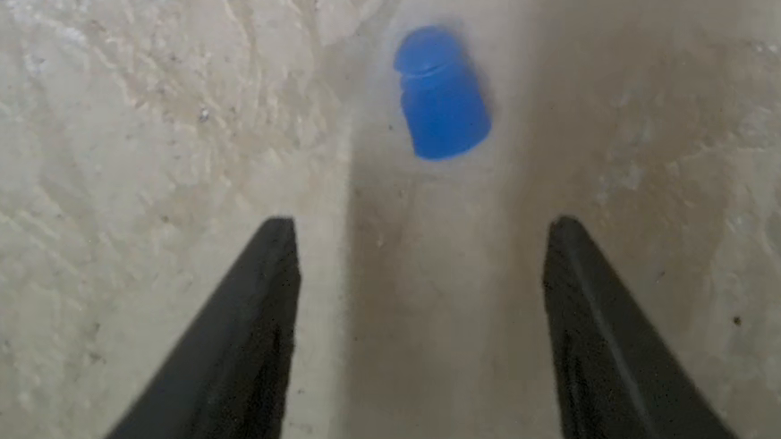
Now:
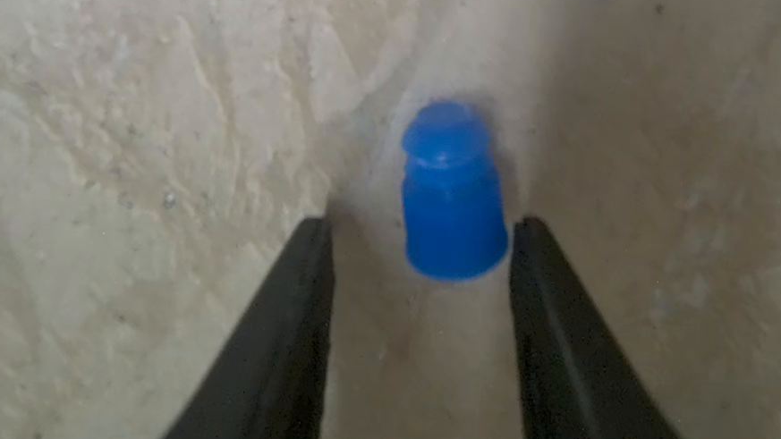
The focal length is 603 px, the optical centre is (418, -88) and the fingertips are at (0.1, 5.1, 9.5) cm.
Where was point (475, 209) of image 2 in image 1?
[452, 101]
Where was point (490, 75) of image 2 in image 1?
[459, 2]
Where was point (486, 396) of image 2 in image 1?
[467, 273]
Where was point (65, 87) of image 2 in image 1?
[119, 23]
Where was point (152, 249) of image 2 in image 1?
[191, 157]
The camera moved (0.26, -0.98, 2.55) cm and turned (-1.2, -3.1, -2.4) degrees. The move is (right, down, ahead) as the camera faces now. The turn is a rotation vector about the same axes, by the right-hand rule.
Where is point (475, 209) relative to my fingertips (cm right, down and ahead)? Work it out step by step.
In image 1: (452, 101)
Lens distortion: small
Without the rotation = (452, 101) rotated by (1.2, 3.1, 2.4) degrees = (477, 90)
Parallax in y = 90 - 209 = -119 px
Pixels from centre = 90 - (-88) = 178 px
Depth = (focal length * move down - pixels from centre * move ahead) / parallax = (603 * (-0.98) - 178 * 2.55) / (-119) = (-590.94 - 453.9) / (-119) = -1044.84 / (-119) = 8.8 cm
Right of the camera ~ 0.8 cm
Down from the camera ~ 4.0 cm
Offset = (right, down, depth) - fingertips = (0.8, 4.0, 8.8) - (0.1, 5.1, 9.5) = (0.7, -1.1, -0.7) cm
Is that point where the fingertips would close? maybe
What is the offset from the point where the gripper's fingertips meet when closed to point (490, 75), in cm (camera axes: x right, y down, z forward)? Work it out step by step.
In image 1: (459, 2)
Lens distortion: small
Without the rotation = (459, 2) rotated by (1.2, 3.1, 2.4) degrees = (488, -8)
Parallax in y = -8 - 75 = -83 px
Pixels from centre = -8 - (-88) = 80 px
Depth = (focal length * move down - pixels from centre * move ahead) / parallax = (603 * (-0.98) - 80 * 2.55) / (-83) = (-590.94 - 204) / (-83) = -794.94 / (-83) = 9.6 cm
Right of the camera ~ 1.2 cm
Down from the camera ~ 2.4 cm
Offset = (right, down, depth) - fingertips = (1.2, 2.4, 9.6) - (0.1, 5.1, 9.5) = (1.1, -2.7, 0.1) cm
Is that point where the fingertips would close? no
